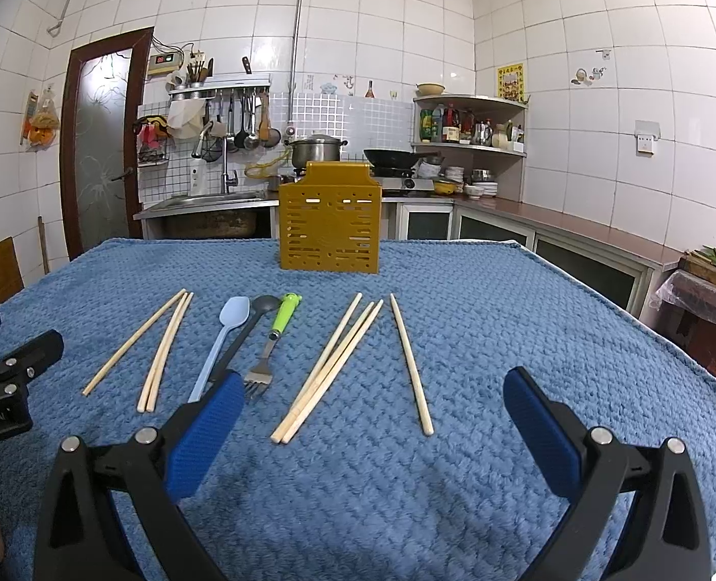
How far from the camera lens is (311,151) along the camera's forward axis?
1382mm

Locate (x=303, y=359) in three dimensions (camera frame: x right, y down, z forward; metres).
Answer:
(-0.048, 0.061, 0.269)

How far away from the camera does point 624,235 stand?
963 millimetres

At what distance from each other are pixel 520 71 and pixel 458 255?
179.7 cm

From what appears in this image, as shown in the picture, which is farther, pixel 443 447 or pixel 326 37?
pixel 326 37

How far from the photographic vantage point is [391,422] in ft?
0.66

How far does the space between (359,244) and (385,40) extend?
1933 mm

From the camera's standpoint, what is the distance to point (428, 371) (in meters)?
0.25

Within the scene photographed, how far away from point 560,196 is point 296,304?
1.70 meters

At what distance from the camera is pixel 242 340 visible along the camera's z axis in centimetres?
28.9

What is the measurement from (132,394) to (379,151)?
154.5 cm

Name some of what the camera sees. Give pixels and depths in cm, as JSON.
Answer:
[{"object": "yellow holder", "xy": [330, 218], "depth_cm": 44.5}]

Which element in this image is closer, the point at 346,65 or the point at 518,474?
the point at 518,474

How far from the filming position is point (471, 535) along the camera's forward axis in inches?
4.58

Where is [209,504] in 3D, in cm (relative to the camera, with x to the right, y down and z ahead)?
(-8.3, 11.9, 12.9)

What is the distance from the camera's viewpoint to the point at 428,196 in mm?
1501

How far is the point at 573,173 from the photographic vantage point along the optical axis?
131.3 centimetres

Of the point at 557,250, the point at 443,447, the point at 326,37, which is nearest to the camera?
the point at 443,447
